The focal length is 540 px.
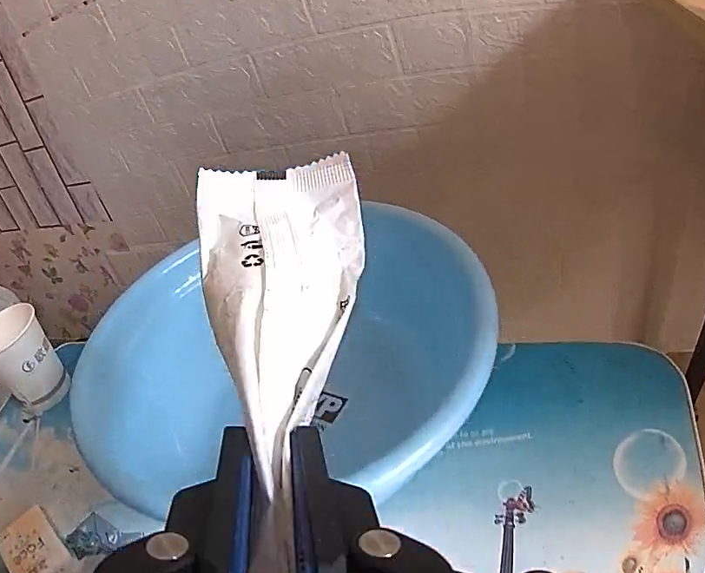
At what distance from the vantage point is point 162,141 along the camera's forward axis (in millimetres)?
815

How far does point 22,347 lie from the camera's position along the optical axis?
1.273ft

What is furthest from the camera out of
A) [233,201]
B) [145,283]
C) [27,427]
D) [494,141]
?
[494,141]

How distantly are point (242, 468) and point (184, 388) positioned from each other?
30.1 centimetres

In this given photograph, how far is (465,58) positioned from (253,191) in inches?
22.33

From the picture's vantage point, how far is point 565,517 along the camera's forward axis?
271mm

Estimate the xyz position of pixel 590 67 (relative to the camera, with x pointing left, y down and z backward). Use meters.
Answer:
(-0.317, -0.279, -0.598)

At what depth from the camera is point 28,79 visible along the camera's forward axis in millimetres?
764

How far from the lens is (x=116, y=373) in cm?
32.5

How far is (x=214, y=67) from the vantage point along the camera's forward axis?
2.331ft

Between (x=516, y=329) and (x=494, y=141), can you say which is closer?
(x=494, y=141)

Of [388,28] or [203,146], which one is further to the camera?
[203,146]

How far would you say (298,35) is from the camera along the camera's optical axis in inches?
25.91

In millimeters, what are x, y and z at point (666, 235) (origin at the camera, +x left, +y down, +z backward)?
(-497, -81, -727)

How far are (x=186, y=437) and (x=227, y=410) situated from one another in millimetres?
39

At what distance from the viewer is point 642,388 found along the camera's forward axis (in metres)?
0.32

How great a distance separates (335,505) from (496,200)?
73.1 centimetres

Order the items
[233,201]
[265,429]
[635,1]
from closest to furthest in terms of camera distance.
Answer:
[265,429] < [233,201] < [635,1]

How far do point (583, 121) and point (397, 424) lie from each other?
52.7 centimetres

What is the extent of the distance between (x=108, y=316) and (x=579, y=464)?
0.33m

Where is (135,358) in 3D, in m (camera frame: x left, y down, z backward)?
(0.150, 0.051, -0.345)

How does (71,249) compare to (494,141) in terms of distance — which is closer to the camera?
(494,141)

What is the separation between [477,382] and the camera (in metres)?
0.24
